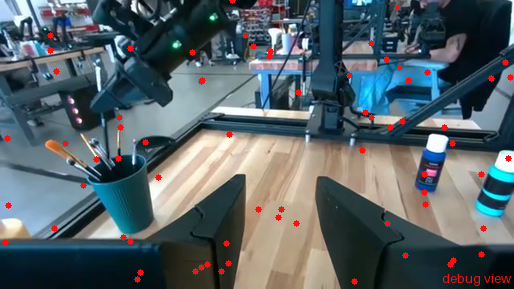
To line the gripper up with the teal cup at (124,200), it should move 204 mm left and 146 mm down.
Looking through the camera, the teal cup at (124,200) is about 375 mm away.
